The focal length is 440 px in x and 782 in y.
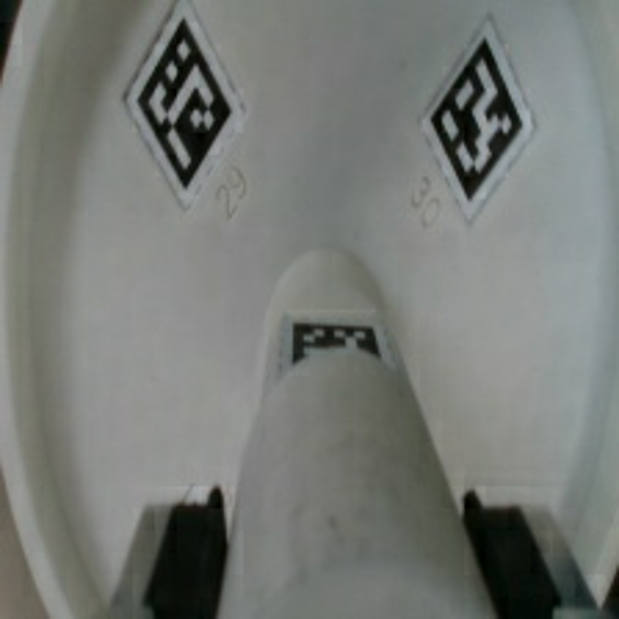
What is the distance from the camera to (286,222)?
135 mm

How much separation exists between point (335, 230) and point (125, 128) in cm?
6.5

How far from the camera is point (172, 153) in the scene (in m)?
0.131

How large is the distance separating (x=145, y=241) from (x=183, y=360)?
0.94 inches

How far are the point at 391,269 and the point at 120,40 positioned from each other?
0.088m

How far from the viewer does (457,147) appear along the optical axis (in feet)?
0.438

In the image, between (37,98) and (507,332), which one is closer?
(37,98)

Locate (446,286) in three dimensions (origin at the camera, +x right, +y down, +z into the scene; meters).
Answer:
(0.042, -0.003, 0.140)

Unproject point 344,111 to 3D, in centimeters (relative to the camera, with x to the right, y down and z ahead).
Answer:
(0.9, -3.3, 13.1)

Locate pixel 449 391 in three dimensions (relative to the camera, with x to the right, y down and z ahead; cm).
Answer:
(4.5, 1.6, 14.5)

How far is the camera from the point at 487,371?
14.4 centimetres

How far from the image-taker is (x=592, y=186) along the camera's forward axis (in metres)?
0.133

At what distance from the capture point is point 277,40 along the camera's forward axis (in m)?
0.127

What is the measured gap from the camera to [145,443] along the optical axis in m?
0.144

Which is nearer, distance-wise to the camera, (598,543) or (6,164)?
(6,164)

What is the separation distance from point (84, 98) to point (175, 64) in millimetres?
26

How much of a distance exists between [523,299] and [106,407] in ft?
0.445

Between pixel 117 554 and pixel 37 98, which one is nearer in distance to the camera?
pixel 37 98

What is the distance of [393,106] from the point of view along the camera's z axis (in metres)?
0.131

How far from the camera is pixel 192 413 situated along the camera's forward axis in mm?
143

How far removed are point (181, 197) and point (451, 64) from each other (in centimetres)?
8.4
